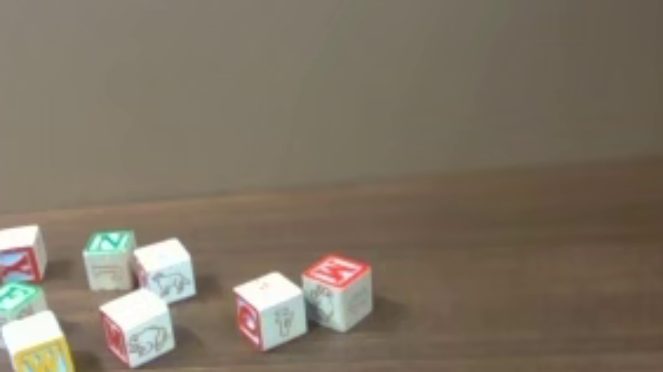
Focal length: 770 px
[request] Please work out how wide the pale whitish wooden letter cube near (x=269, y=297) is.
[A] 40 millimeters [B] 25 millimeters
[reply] A
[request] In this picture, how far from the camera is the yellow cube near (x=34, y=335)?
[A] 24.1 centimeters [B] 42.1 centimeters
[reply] B
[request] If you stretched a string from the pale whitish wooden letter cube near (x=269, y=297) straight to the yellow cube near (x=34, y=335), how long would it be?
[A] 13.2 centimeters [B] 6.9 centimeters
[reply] A
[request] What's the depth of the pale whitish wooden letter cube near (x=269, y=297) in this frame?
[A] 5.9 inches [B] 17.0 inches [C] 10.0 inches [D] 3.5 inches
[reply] B
